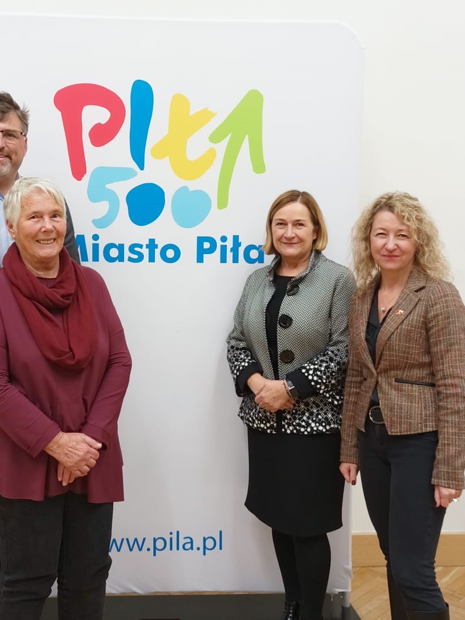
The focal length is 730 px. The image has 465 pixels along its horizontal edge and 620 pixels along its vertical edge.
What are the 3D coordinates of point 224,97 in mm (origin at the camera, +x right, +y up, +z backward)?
(-30, 771, -2636)

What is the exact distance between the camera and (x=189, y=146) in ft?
8.66

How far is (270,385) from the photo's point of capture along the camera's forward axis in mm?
2367

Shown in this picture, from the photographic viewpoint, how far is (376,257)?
83.6 inches

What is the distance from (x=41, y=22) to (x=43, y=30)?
1.2 inches

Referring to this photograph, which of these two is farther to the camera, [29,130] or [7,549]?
[29,130]

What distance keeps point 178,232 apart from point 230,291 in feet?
0.94

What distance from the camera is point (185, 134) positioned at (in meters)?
2.63

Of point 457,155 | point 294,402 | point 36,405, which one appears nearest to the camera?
point 36,405

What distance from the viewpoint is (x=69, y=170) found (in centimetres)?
258

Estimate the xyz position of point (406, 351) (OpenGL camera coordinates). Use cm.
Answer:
(47, -11, -206)

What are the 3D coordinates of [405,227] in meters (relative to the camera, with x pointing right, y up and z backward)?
(0.47, 0.23, -2.06)

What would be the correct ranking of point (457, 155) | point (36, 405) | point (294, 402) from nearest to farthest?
point (36, 405) → point (294, 402) → point (457, 155)

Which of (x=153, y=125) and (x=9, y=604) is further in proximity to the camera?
(x=153, y=125)

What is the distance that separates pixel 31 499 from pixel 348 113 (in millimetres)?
1725

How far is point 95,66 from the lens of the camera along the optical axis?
2568 millimetres

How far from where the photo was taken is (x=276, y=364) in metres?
2.44

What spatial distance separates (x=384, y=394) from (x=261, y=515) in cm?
70

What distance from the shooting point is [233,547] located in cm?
280

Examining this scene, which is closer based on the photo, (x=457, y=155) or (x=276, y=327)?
(x=276, y=327)

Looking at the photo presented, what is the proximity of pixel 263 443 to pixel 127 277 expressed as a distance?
76cm

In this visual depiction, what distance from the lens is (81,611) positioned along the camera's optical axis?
85.2 inches

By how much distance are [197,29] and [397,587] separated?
198 cm
